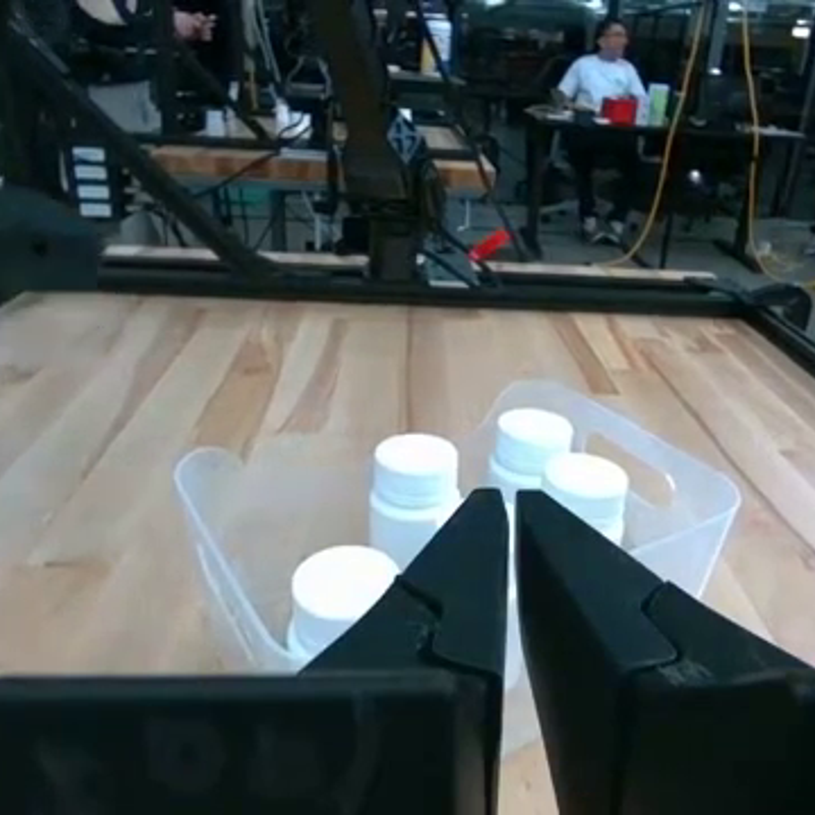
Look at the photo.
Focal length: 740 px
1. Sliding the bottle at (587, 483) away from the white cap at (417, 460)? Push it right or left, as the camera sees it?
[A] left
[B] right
[B]
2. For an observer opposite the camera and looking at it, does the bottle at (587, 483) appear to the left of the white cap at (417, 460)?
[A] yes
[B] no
[A]
